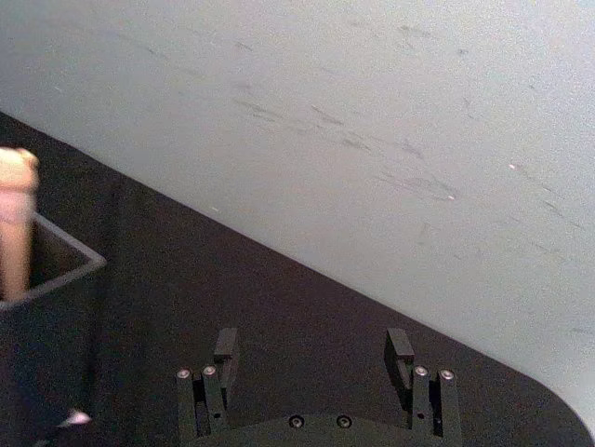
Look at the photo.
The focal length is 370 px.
**Question:** Does the gap between the lens and the spot seen at x=18, y=232 exceed 25 cm?
**Answer:** No

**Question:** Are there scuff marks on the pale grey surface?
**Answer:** Yes, the pale grey surface has several dark scuff marks.

**Question:** Calculate the distance from point x=245, y=191 to the spot seen at x=18, y=232. (in centimeters)
**Answer:** 30.0 cm

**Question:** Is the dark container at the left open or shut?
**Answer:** It is open at the top.

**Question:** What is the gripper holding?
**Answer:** The gripper isn't holding anything.

**Question:** Please estimate how far point x=362, y=164 lies from point x=492, y=260. (in centimeters)
**Answer:** 17.3 cm

